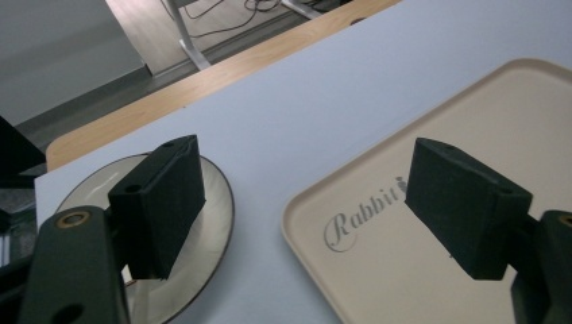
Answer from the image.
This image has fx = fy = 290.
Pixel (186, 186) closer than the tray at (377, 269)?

Yes

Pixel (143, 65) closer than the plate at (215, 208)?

No

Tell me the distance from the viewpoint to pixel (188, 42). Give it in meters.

Approximately 1.733 m

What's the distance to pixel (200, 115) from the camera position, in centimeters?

Approximately 38.9 cm

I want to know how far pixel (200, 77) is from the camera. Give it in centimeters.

Approximately 48.3 cm

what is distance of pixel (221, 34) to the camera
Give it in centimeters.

Approximately 187.3 cm

